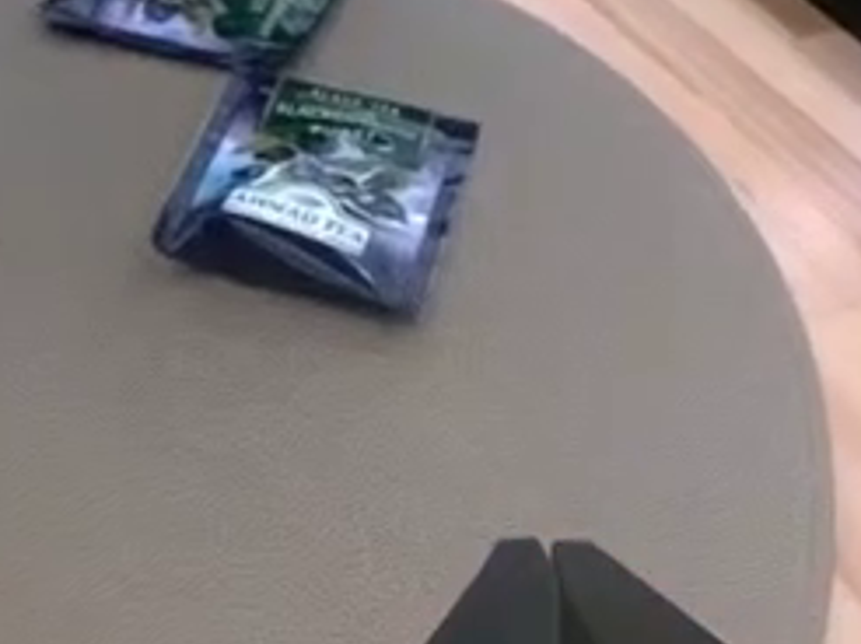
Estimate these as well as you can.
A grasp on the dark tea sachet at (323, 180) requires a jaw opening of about 6 cm.
